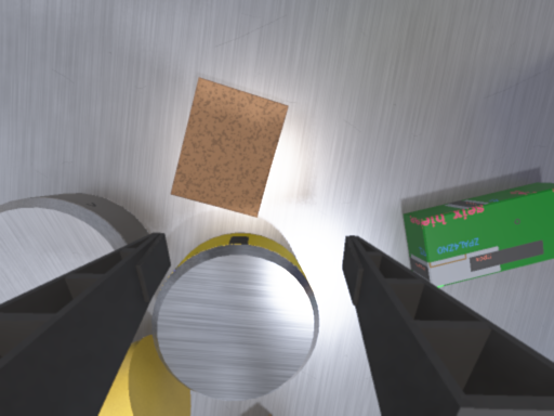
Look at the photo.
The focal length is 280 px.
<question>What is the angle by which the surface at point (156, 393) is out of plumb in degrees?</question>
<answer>0</answer>
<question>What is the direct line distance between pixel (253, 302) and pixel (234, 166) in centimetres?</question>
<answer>7</answer>
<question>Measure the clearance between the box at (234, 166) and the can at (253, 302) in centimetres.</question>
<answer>1</answer>
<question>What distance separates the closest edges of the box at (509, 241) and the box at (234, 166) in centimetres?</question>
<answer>9</answer>
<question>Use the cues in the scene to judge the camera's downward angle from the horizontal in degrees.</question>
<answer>81</answer>
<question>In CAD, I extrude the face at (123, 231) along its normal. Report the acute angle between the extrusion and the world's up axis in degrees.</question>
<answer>89</answer>
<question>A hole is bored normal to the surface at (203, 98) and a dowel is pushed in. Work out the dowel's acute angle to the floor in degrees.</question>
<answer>90</answer>
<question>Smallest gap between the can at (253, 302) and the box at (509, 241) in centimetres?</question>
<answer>7</answer>
